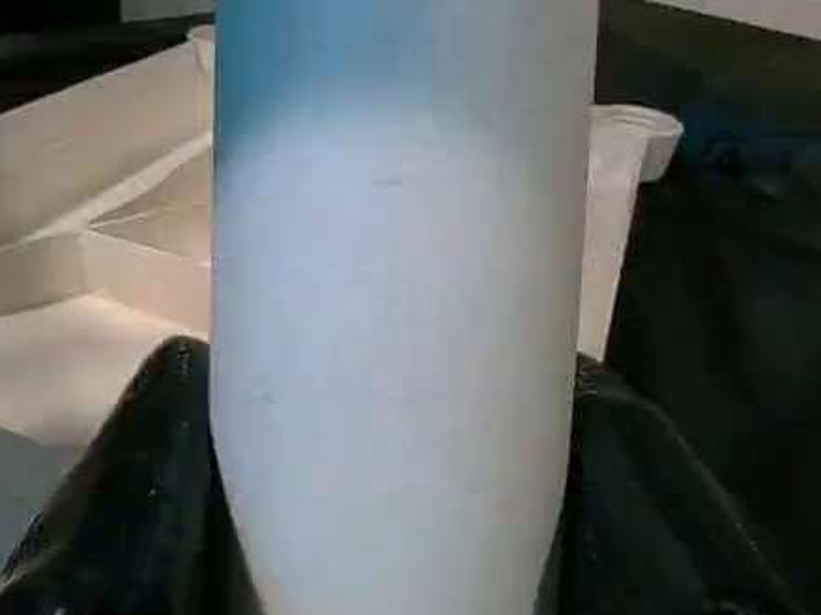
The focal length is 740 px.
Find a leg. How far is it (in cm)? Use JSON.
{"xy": [395, 333], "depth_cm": 6.9}
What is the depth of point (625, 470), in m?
0.073
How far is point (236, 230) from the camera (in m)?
0.077
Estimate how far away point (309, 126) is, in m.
0.070
